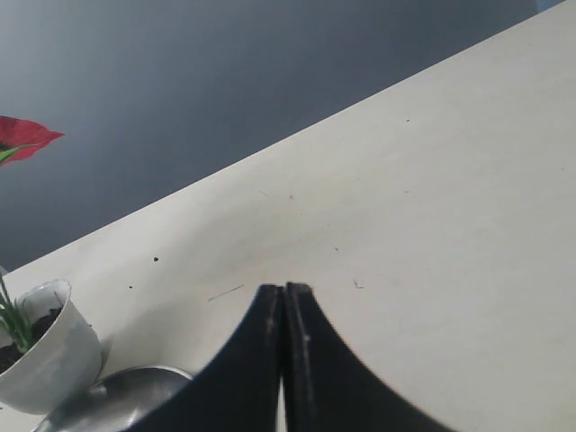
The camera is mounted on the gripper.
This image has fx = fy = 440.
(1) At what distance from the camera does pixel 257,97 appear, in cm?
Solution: 93.0 cm
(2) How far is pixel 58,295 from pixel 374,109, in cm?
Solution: 45.2 cm
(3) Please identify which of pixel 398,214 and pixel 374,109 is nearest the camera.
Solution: pixel 398,214
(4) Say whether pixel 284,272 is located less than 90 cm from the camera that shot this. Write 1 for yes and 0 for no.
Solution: 1
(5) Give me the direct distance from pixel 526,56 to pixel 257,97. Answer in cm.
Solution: 52.5 cm
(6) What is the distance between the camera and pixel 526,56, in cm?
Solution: 54.1 cm
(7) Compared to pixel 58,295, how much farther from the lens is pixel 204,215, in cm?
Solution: 15.6 cm
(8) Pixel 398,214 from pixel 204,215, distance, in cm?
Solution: 29.2 cm
